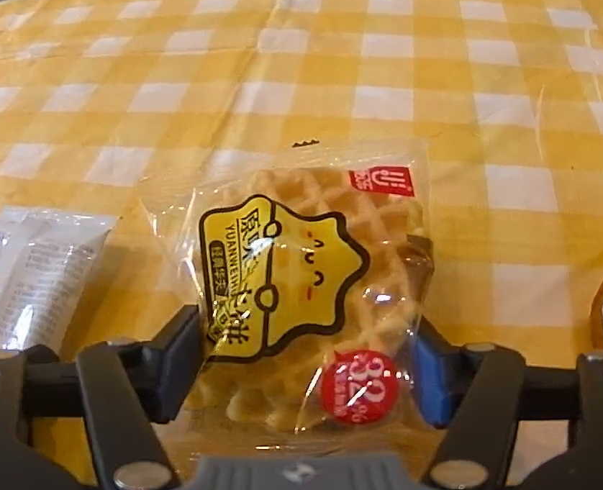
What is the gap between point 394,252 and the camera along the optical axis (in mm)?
135

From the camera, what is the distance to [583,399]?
76 millimetres

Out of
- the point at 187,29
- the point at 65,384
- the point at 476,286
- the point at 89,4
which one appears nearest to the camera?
the point at 65,384

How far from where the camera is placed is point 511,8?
12.50 inches

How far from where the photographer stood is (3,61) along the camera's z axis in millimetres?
337

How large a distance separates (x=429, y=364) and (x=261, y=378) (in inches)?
1.66

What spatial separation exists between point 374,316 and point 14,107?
10.90 inches

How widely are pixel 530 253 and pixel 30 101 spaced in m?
0.291

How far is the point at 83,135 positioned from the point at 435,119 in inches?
7.20

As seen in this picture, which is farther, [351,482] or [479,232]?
[479,232]

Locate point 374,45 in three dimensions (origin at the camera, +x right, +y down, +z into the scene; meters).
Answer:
(0.043, -0.115, 0.297)

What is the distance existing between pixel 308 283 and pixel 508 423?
0.068 metres

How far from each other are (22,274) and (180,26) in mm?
221

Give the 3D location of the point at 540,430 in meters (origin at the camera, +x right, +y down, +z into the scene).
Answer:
(0.071, 0.057, 0.144)

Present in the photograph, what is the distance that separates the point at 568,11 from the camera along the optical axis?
31.3 cm

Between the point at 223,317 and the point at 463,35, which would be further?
the point at 463,35

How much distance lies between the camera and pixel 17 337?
16.6cm

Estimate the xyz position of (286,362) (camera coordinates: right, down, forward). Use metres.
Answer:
(-0.004, 0.028, 0.129)

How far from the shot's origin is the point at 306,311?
0.130 m

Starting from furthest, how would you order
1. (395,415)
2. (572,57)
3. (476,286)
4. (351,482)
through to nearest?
(572,57) > (476,286) > (395,415) > (351,482)

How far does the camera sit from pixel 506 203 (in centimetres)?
21.4

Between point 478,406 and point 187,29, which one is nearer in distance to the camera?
point 478,406

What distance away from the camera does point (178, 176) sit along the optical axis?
0.241 m
